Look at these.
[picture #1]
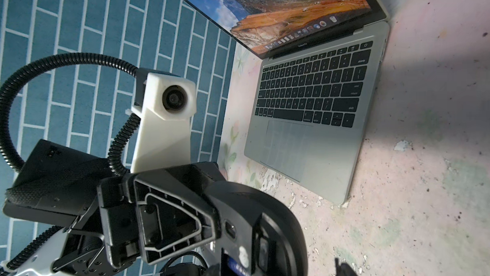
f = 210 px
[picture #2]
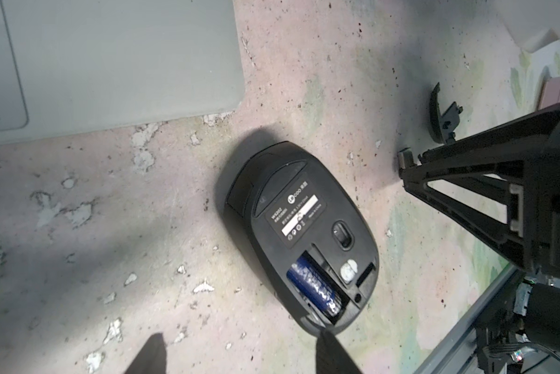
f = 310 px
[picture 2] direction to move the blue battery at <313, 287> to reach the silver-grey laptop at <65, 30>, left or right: left
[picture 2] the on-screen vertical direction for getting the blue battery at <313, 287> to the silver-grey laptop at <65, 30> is up
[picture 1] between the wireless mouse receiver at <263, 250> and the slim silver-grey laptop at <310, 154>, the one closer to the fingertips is the wireless mouse receiver.
